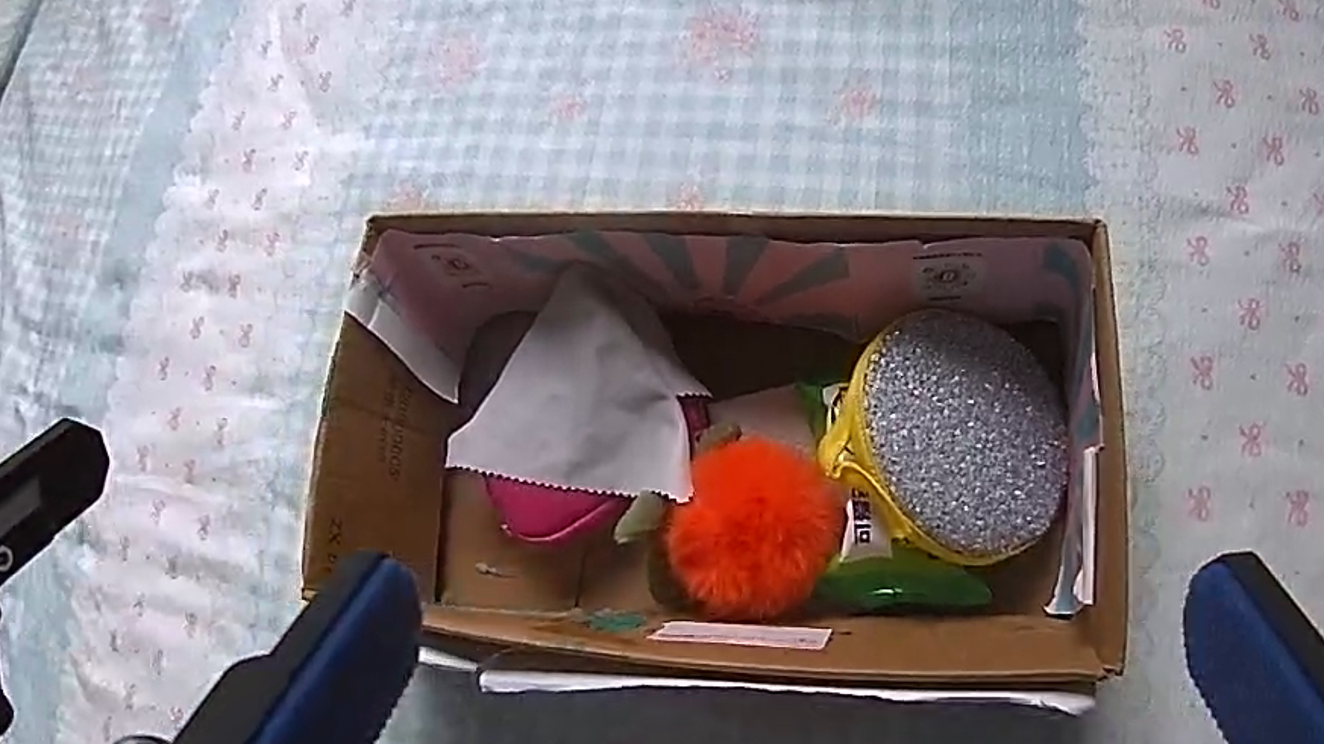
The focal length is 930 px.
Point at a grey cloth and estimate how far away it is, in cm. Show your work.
Pixel: (589, 403)
Edge pixels: (566, 489), (597, 279)
Span in pixels = sqrt((597 - 566)^2 + (489 - 279)^2) = 212 px
Physical span ≈ 9.3 cm
Depth = focal length * physical span / span in pixels = 930 * 9.3 / 212 = 40.8 cm
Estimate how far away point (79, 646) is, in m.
0.447
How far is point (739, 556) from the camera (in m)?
0.351
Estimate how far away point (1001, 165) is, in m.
0.460
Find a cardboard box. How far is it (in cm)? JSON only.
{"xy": [369, 464], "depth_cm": 38.2}
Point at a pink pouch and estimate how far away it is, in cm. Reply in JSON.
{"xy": [551, 512], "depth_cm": 39.1}
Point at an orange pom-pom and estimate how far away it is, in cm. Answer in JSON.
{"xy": [756, 532], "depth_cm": 35.2}
